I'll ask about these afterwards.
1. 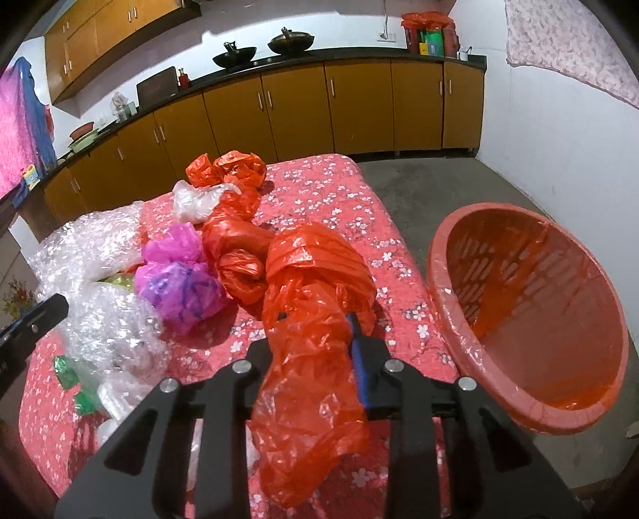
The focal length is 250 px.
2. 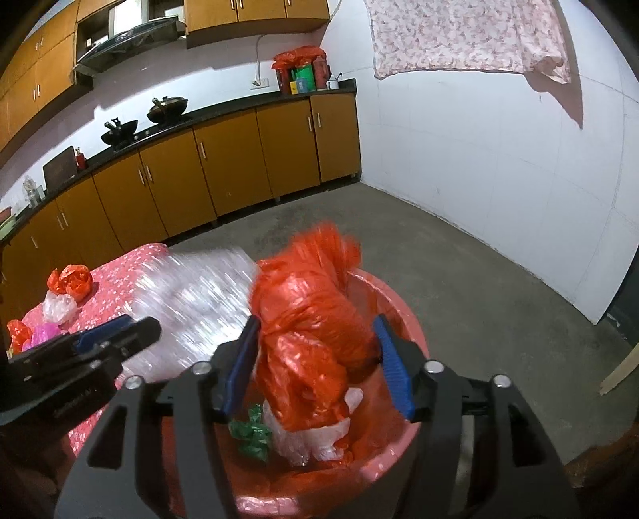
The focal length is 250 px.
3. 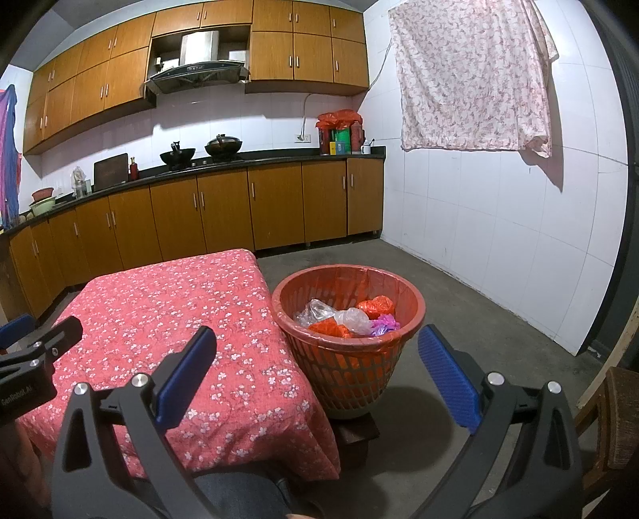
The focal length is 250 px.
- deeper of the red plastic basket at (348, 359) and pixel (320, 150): pixel (320, 150)
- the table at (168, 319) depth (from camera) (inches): 14
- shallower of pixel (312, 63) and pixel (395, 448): pixel (395, 448)
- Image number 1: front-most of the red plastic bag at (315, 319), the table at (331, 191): red plastic bag
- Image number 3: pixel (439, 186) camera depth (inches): 55
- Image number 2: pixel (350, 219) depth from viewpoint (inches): 54
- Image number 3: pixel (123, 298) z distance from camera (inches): 16
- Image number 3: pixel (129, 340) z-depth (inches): 11
